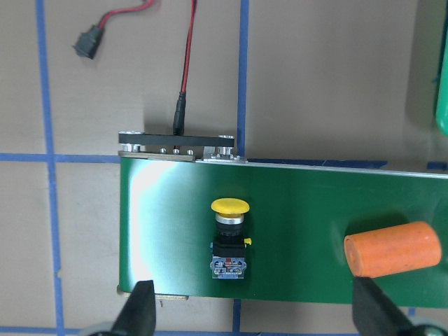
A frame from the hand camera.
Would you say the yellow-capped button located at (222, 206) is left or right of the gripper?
left
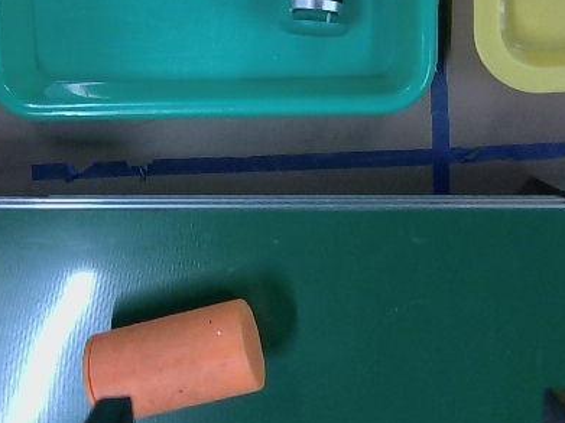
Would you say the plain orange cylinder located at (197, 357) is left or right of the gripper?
left
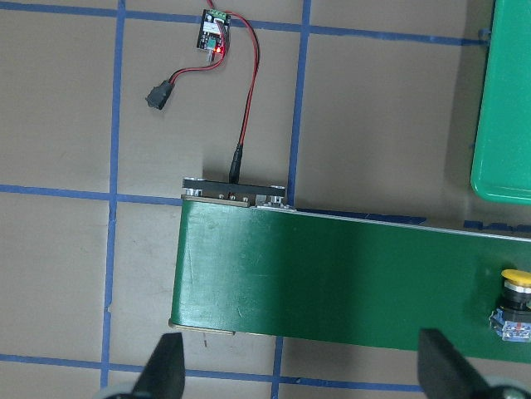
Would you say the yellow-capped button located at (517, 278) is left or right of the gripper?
right
